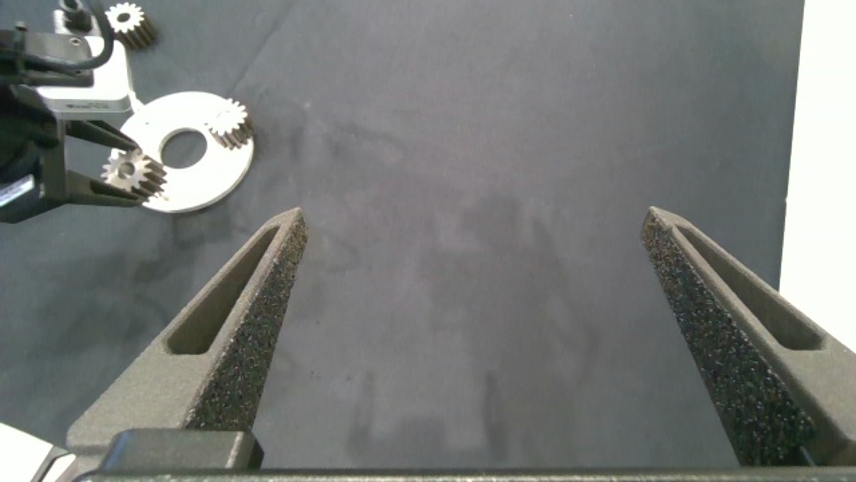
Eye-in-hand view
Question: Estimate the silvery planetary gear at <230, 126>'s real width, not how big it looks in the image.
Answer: 4.2 cm

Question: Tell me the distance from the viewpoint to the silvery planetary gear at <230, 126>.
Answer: 43.1 cm

